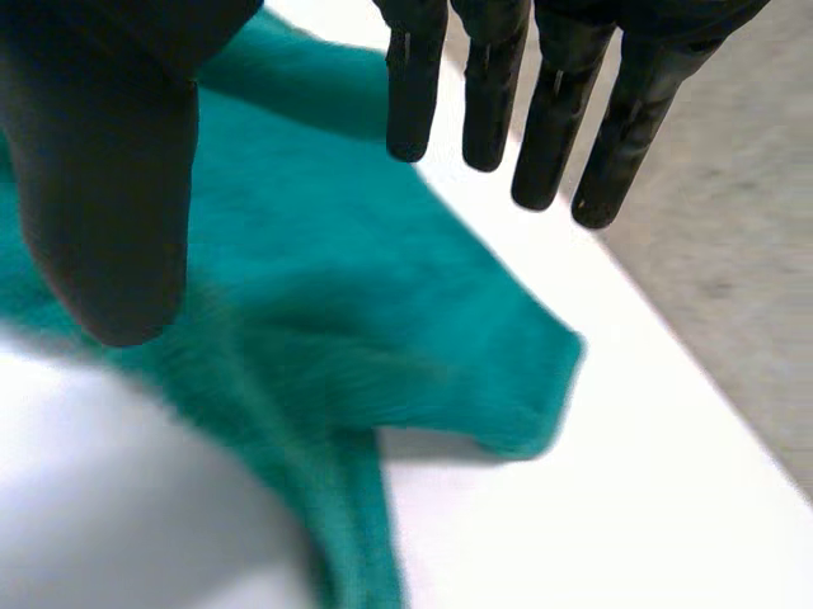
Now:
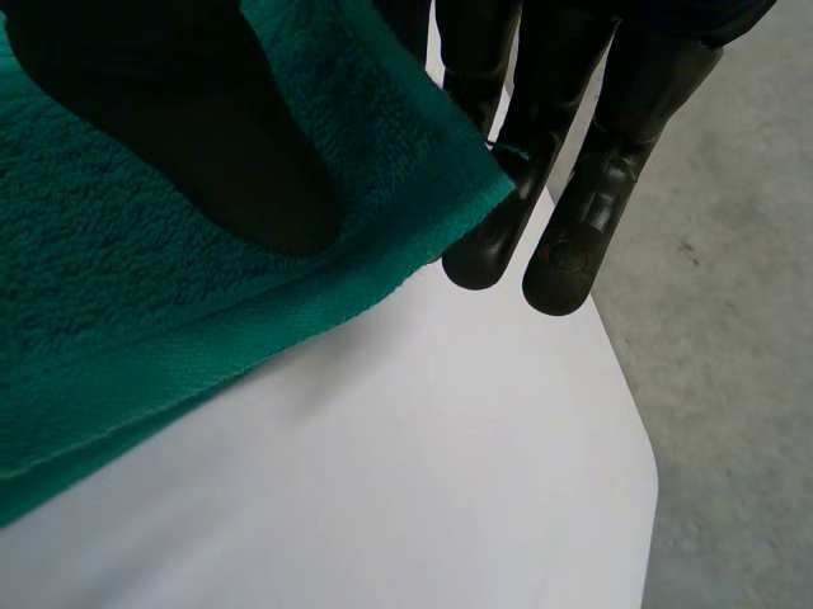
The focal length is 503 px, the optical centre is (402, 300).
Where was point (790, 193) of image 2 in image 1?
out of view
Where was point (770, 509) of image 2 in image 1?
out of view
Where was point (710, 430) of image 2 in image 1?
out of view
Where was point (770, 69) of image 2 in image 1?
out of view
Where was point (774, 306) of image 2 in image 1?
out of view
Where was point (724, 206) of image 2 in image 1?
out of view
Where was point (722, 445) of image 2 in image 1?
out of view
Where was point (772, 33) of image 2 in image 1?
out of view
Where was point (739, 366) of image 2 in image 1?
out of view
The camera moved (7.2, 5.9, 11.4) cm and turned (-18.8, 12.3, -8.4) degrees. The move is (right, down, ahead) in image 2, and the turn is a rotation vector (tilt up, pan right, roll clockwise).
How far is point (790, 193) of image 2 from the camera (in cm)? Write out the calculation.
In image 1: out of view, so can't triangulate
Estimated depth: about 45.9 cm
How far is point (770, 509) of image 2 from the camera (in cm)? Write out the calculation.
In image 1: out of view, so can't triangulate
Estimated depth: about 54.2 cm
